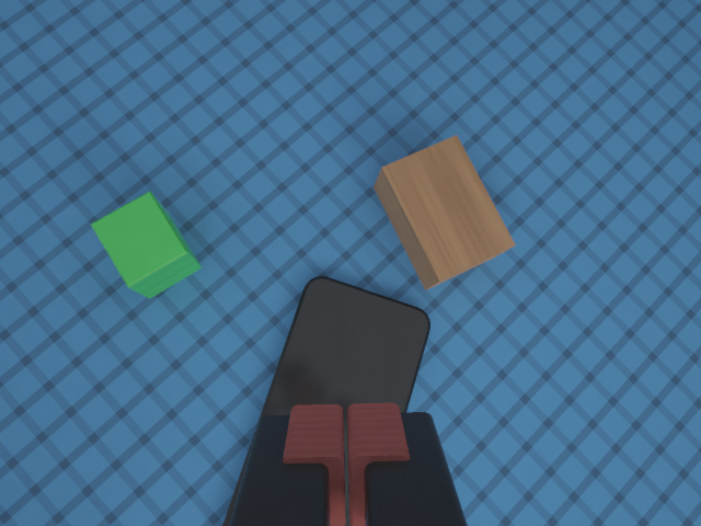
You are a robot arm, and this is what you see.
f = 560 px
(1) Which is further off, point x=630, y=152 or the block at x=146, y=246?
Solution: Point x=630, y=152.
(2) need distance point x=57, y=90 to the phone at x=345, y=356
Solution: 22.1cm.
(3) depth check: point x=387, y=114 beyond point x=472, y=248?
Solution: Yep.
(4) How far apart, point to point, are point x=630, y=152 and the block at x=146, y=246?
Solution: 28.5cm.
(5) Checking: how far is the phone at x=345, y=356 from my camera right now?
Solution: 29.4cm.
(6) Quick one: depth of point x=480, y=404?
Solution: 30.4cm.
